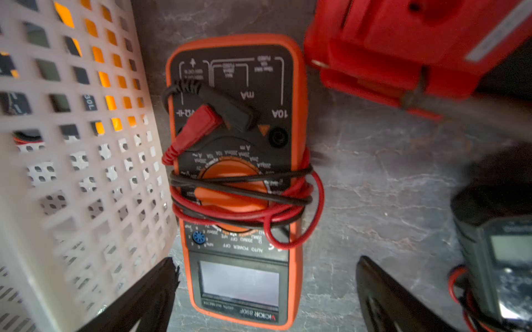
Reaching the orange-and-black multimeter means the fingers travel 1.3 centimetres to the left, 3.0 centimetres down and 1.6 centimetres forward.
